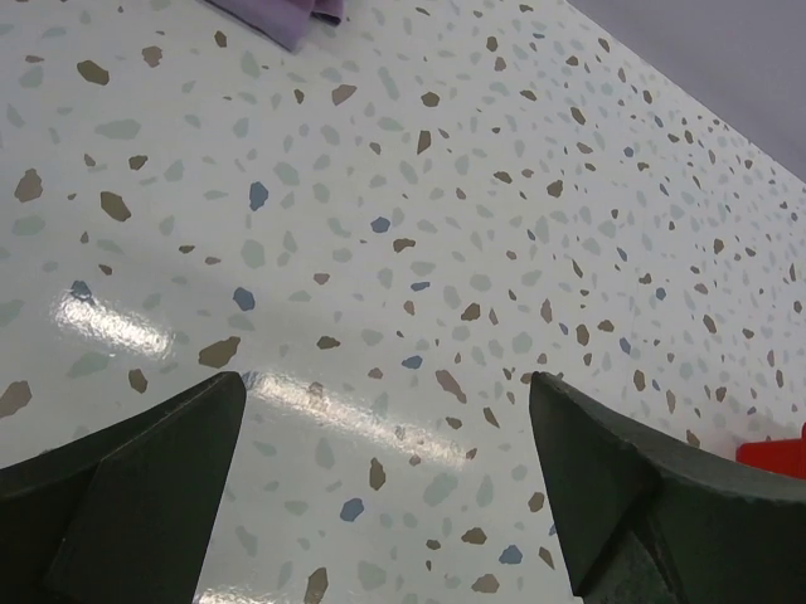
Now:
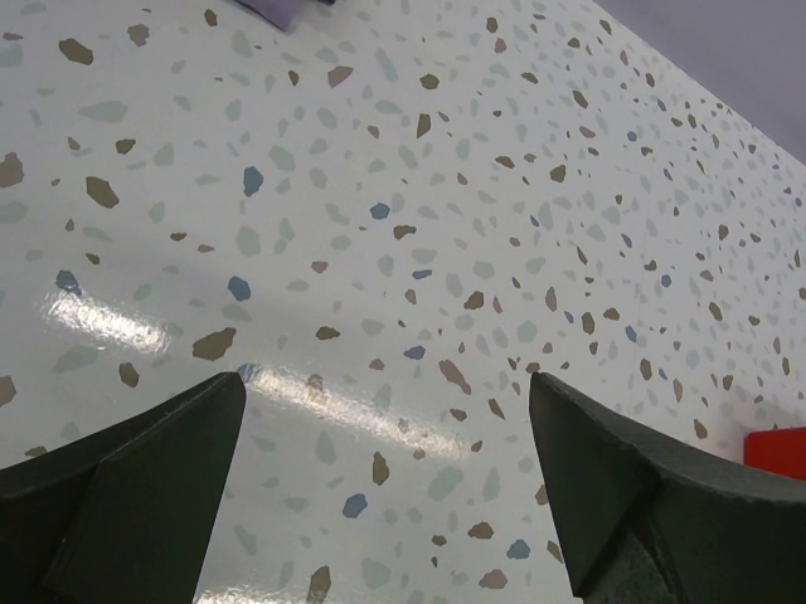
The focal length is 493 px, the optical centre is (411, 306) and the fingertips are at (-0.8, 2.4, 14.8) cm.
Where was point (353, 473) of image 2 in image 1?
[350, 478]
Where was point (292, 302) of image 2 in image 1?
[295, 312]
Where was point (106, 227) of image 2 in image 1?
[118, 239]
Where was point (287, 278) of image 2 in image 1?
[290, 289]
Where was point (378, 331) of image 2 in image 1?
[377, 341]
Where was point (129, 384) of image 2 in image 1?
[137, 389]
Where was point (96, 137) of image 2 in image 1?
[110, 154]
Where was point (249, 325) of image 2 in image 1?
[253, 334]
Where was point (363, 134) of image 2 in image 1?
[365, 150]
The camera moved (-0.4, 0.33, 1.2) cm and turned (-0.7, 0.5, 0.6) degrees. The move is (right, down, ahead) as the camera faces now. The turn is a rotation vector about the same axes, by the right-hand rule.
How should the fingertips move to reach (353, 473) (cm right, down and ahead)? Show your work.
Match in image 1: (350, 478)
Lens distortion: small
Without the rotation = (350, 478) rotated by (0.7, -0.5, -0.6) degrees = (348, 472)
Parallax in x = 348 - 353 = -5 px, too small to triangulate
Depth ~ 29.3 cm
Right of the camera = (x - centre x) * depth / focal length = (353 - 411) * 29.3 / 493 = -3.4 cm
Down from the camera = (y - centre y) * depth / focal length = (473 - 306) * 29.3 / 493 = 9.9 cm
From the fingertips = (right, down, depth) - fingertips = (-3.4, 9.9, 29.3) - (-0.8, 2.4, 14.8) = (-2.6, 7.5, 14.5) cm
Between the fingers? no
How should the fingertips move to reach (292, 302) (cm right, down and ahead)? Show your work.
Match in image 1: (295, 312)
Lens distortion: small
Without the rotation = (295, 312) rotated by (0.7, -0.5, -0.6) degrees = (290, 307)
Parallax in y = 307 - 302 = 5 px, too small to triangulate
Depth ~ 30.5 cm
Right of the camera = (x - centre x) * depth / focal length = (292 - 411) * 30.5 / 493 = -7.4 cm
Down from the camera = (y - centre y) * depth / focal length = (302 - 306) * 30.5 / 493 = -0.2 cm
From the fingertips = (right, down, depth) - fingertips = (-7.4, -0.2, 30.5) - (-0.8, 2.4, 14.8) = (-6.6, -2.6, 15.7) cm
Between the fingers? no
